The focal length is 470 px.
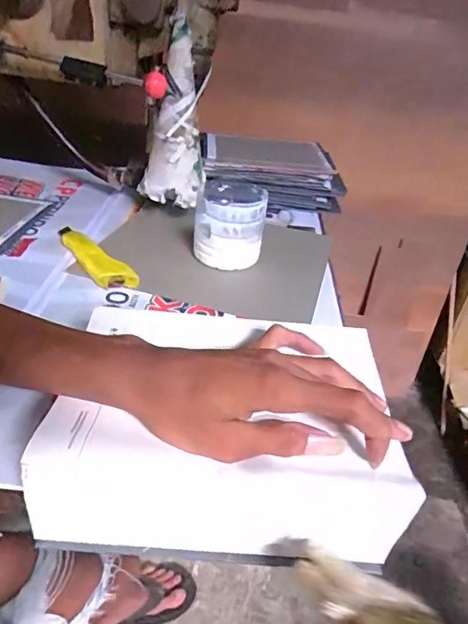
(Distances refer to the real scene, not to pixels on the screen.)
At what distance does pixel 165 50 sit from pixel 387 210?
3.533 feet

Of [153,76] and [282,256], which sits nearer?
[153,76]

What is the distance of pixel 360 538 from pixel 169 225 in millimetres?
504

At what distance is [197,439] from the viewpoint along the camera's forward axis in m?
0.264

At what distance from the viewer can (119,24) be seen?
1.843 feet

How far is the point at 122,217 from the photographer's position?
2.278 feet

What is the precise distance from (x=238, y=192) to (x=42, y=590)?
0.503 meters

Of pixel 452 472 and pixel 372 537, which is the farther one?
pixel 452 472

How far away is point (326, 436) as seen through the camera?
0.280 m

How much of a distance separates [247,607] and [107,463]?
95.8 centimetres

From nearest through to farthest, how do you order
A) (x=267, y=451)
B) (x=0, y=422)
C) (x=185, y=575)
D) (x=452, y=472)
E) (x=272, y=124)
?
(x=267, y=451)
(x=0, y=422)
(x=185, y=575)
(x=452, y=472)
(x=272, y=124)

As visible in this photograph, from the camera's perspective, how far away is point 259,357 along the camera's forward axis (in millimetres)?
280

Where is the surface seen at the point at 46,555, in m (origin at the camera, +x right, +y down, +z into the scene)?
(-0.205, 0.266, 0.514)

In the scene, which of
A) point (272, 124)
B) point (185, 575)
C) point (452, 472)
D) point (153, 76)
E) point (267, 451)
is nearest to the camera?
point (267, 451)

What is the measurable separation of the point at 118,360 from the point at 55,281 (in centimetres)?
28.7

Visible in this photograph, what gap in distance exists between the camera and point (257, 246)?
585 millimetres

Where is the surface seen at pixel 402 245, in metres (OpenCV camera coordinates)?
(0.547, -0.215, 1.525)

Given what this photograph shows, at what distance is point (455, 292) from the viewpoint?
1.551 m

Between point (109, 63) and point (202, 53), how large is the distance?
0.377ft

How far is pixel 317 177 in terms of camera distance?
754mm

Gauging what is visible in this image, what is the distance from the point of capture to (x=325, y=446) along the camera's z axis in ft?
0.918

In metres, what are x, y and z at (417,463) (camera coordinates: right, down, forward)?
(0.562, 0.463, 1.434)
